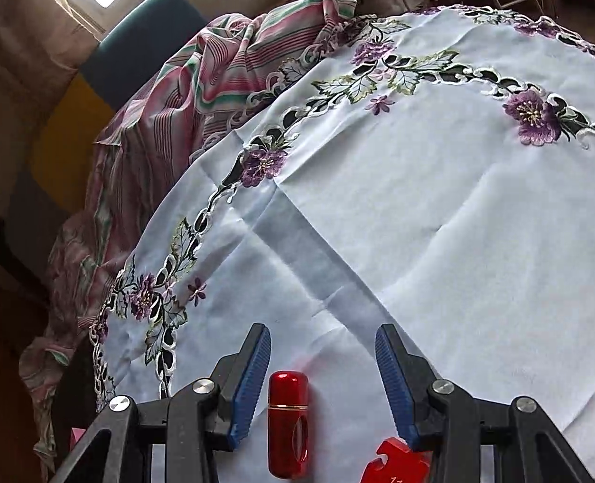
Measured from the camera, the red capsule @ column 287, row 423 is 15.2 cm away.
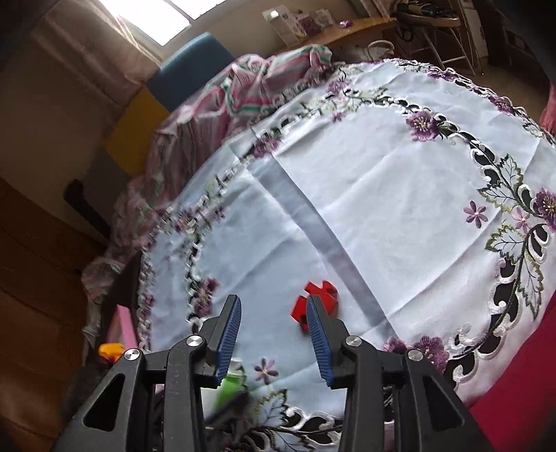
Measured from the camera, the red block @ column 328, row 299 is 18.0 cm away.
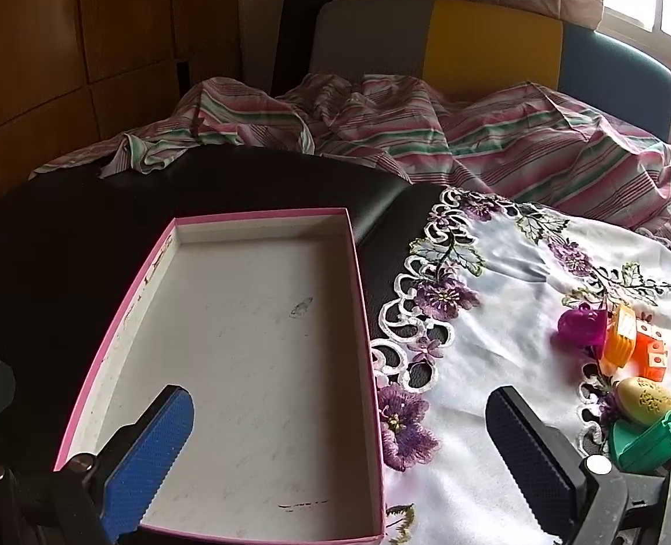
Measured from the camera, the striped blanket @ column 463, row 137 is 67.1 cm away.
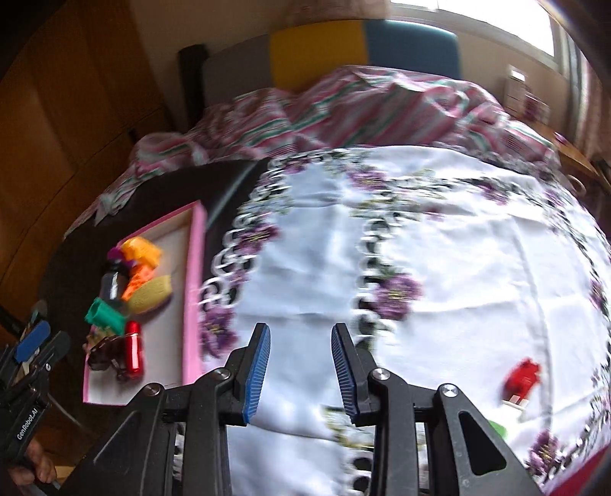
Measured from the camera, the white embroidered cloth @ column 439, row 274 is 23.2 cm away.
